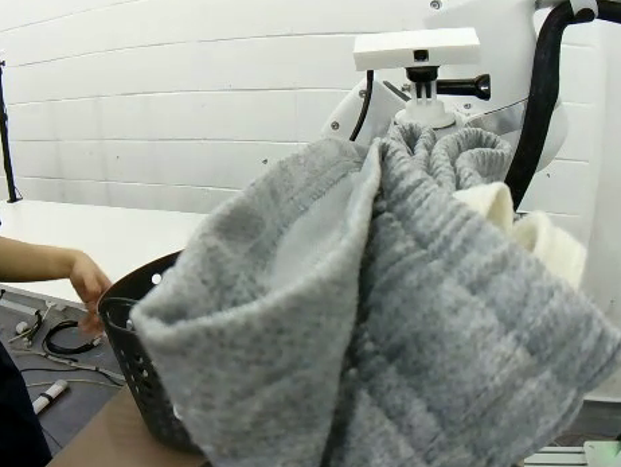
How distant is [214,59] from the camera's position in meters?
1.682

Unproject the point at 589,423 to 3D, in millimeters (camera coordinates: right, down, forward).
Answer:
(1152, 769, 1662)

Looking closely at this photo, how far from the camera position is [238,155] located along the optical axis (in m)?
1.774

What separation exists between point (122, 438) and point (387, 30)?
4.699 feet

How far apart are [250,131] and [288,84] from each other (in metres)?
0.223

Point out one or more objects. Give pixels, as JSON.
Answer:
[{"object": "bunched grey fabric", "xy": [385, 343]}, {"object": "basket", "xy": [149, 372]}]

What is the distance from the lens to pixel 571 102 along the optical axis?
56.56 inches

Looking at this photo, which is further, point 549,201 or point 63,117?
point 63,117

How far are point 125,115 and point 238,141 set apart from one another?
512 mm

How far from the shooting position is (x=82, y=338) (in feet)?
7.025

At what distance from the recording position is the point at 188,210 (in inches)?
74.96

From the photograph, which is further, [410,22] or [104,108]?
[104,108]

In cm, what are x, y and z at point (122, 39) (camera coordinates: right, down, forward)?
(-74.1, -77.8, 174.3)

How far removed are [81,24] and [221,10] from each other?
0.659 m

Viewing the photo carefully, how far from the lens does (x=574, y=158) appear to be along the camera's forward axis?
149.3cm

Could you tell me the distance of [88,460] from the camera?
53.4cm

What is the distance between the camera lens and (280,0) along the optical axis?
5.122ft

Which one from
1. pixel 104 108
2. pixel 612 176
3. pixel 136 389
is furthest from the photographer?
pixel 104 108
